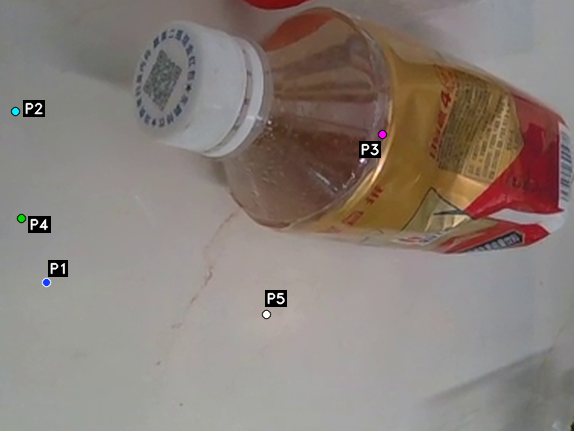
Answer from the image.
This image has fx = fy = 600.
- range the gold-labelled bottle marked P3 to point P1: 9.3 cm
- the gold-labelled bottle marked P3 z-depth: 15.3 cm
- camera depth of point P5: 20.9 cm
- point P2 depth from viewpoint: 14.4 cm
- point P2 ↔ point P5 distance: 10.6 cm
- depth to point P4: 14.5 cm
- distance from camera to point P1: 15.0 cm
